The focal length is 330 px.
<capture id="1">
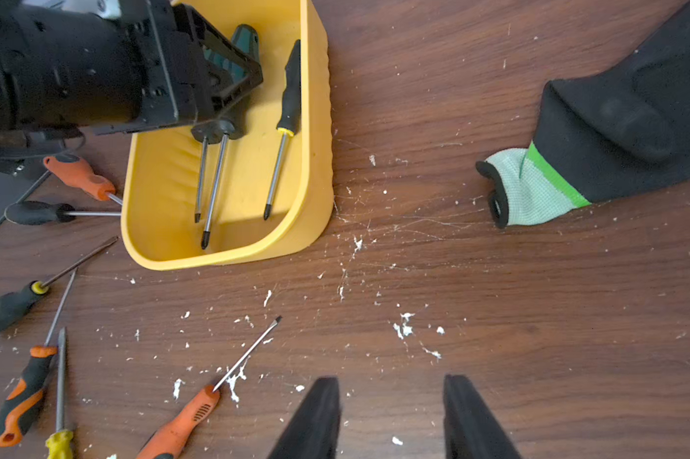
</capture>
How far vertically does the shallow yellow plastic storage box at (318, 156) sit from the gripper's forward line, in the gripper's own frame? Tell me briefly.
Estimate: 1 cm up.

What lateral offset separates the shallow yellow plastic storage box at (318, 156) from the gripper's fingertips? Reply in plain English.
5 cm to the left to line up with the shallow yellow plastic storage box at (318, 156).

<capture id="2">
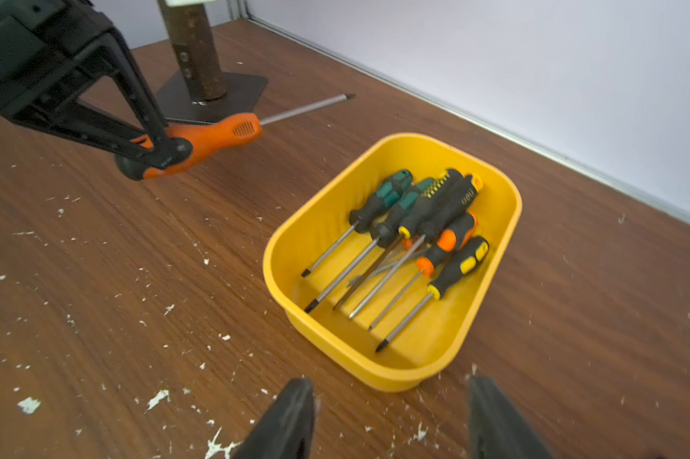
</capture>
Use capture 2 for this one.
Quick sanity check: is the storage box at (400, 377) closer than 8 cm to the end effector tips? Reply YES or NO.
NO

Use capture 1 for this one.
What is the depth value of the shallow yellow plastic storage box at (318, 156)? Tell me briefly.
Close to 25 cm.

